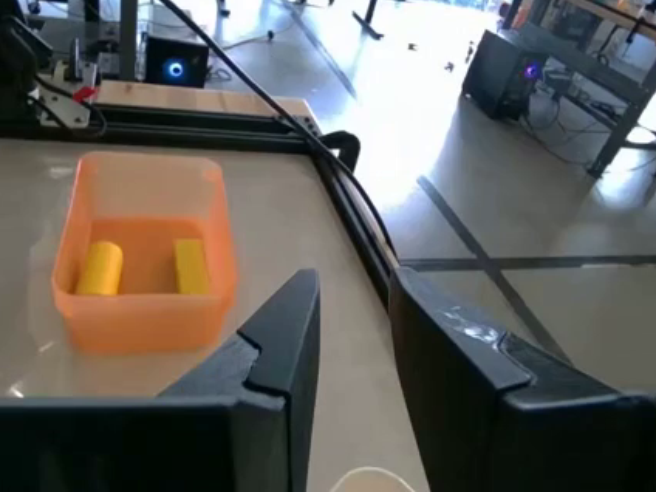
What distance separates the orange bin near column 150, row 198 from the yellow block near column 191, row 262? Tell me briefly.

Looks like 3.6 inches.

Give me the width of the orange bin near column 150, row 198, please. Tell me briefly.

About 5.0 inches across.

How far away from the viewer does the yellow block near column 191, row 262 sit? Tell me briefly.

17.1 inches, roughly.

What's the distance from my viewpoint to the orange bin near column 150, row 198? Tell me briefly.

About 19.1 inches.

